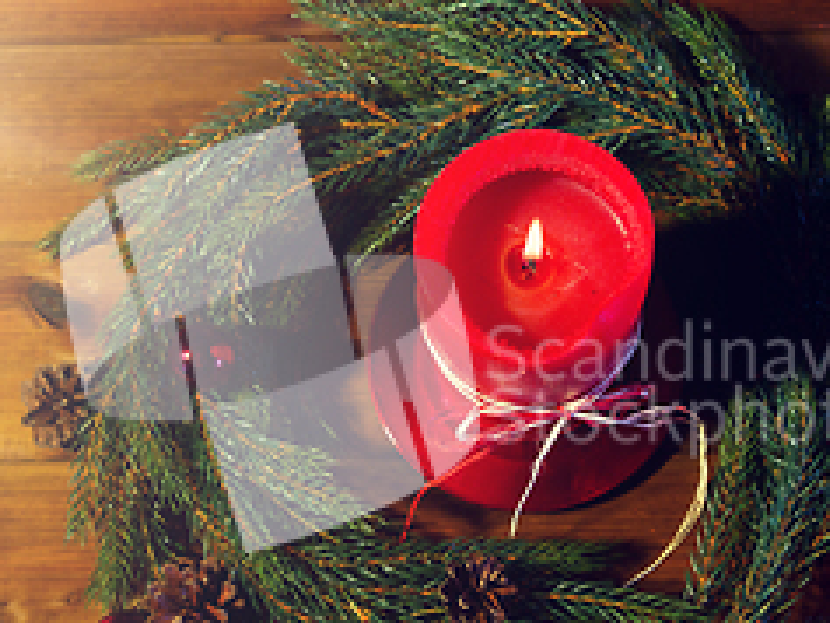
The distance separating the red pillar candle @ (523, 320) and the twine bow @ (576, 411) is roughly 41 millimetres.
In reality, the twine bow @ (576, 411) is 111 millimetres wide.
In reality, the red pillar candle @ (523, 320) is 81 millimetres wide.
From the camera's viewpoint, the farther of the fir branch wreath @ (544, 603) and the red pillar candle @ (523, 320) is the fir branch wreath.
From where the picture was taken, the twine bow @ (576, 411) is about 415 millimetres away.
